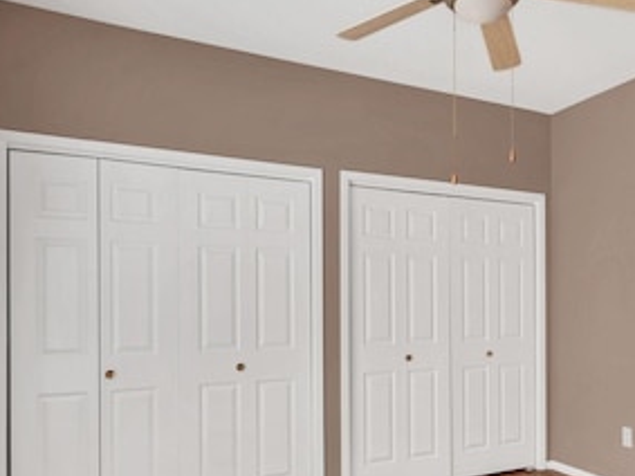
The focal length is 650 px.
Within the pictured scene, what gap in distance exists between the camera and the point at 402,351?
4074mm

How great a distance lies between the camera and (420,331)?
4.14 metres

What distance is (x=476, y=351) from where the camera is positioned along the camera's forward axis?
14.0ft

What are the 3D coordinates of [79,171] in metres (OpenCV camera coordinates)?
(-1.11, -0.30, 3.58)

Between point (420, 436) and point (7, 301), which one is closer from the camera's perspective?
point (7, 301)

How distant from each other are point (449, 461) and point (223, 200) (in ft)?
7.10

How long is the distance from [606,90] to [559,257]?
1163 mm

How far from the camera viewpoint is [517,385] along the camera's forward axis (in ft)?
14.3

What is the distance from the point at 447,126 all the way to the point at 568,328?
162cm

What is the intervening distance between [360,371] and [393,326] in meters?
0.36

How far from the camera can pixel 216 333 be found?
12.1 feet

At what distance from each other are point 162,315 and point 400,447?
64.1 inches

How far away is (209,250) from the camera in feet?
12.3

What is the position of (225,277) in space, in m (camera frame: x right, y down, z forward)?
(-0.46, 0.23, 3.75)

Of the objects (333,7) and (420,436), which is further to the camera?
(420,436)

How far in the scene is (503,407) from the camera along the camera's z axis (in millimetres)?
4290

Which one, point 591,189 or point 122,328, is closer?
point 122,328

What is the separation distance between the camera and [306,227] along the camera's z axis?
12.8ft

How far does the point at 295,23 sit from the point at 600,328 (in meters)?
2.59

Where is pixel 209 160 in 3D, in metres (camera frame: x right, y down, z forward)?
(-0.53, -0.39, 3.76)

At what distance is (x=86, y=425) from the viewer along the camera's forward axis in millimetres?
3453
